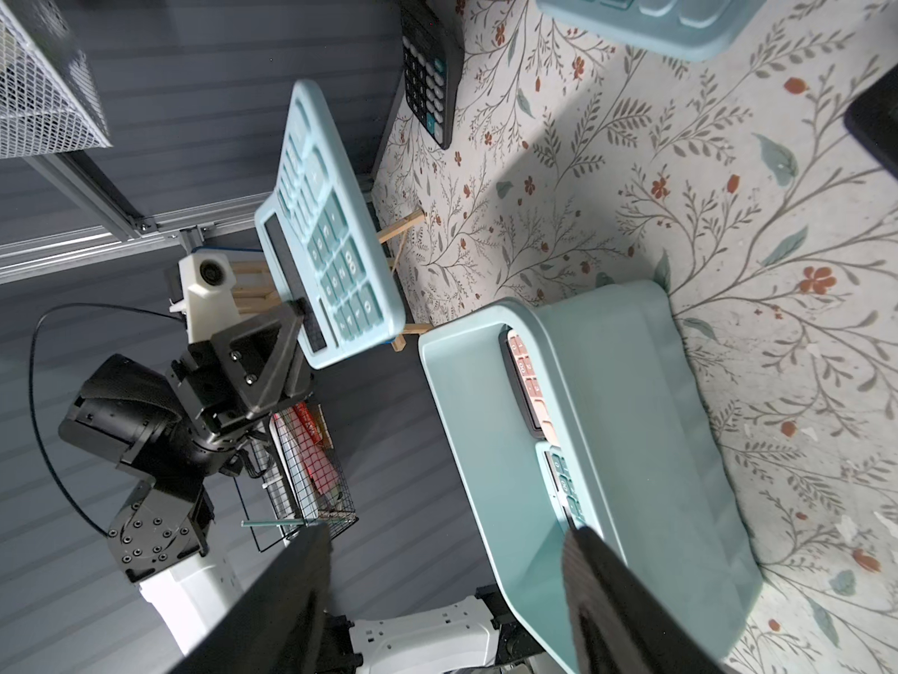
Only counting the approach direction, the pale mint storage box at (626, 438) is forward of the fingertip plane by 0.13 metres.
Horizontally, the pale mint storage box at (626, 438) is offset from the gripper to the right.
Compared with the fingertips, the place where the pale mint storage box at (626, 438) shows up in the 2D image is higher.
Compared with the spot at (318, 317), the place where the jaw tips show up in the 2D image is lower.
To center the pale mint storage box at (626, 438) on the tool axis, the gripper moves 0.11 metres to the right and 0.08 metres down.
